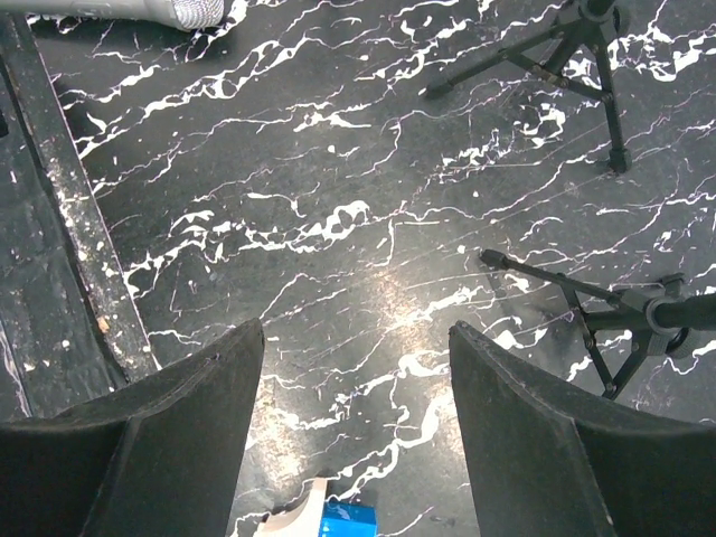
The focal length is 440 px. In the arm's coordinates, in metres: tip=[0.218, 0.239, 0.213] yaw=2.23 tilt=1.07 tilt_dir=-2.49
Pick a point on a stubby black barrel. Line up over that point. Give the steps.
Stubby black barrel: at (695, 313)
Spot straight below the gripper: (351, 350)
Offset right in the image ≈ 0.178 m
Offset up in the image ≈ 0.015 m
Image right, in the arm's axes = (cos(yaw), sin(yaw)) = (cos(2.23), sin(2.23)) = (-0.612, 0.790)
Image up, in the arm's axes = (-sin(yaw), cos(yaw)) = (-0.790, -0.612)
Move = offset right · image right + offset up · image up = 0.178 · (-0.612, 0.790) + 0.015 · (-0.790, -0.612) = (-0.121, 0.131) m
Target = tip + move = (0.218, 0.239) + (-0.121, 0.131) = (0.097, 0.370) m
Distance to move = √((-0.121)² + 0.131²) = 0.178 m
Lined up before the move (within 0.02 m)? 0.178 ≥ 0.02, so no
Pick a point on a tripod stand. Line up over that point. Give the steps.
Tripod stand: at (590, 22)
Spot straight below the gripper: (351, 350)
Offset right in the image ≈ 0.161 m
Offset up in the image ≈ 0.218 m
Image right, in the arm's axes = (cos(yaw), sin(yaw)) = (cos(2.23), sin(2.23)) = (-0.612, 0.790)
Image up, in the arm's axes = (-sin(yaw), cos(yaw)) = (-0.790, -0.612)
Move = offset right · image right + offset up · image up = 0.161 · (-0.612, 0.790) + 0.218 · (-0.790, -0.612) = (-0.271, -0.006) m
Target = tip + move = (0.218, 0.239) + (-0.271, -0.006) = (-0.053, 0.233) m
Distance to move = √((-0.271)² + (-0.006)²) = 0.271 m
Lined up before the move (within 0.02 m)? 0.271 ≥ 0.02, so no
